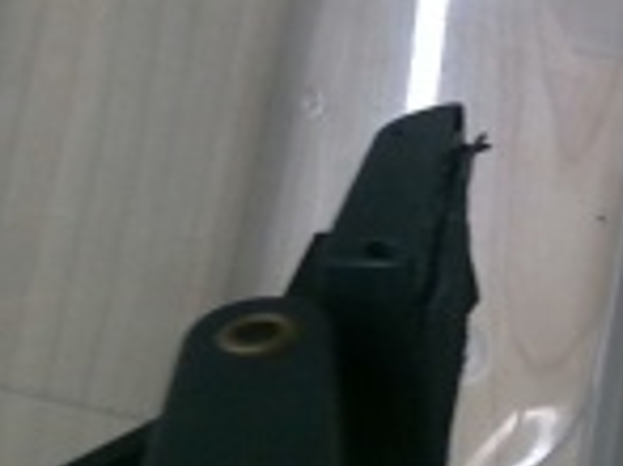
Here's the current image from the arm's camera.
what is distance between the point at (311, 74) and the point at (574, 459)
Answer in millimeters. 95
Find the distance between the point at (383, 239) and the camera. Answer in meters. 0.079
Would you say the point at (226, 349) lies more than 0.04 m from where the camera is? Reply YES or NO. YES
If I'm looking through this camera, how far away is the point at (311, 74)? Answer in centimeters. 19.5
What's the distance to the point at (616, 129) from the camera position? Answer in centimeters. 17.4
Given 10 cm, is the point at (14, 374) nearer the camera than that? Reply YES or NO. NO
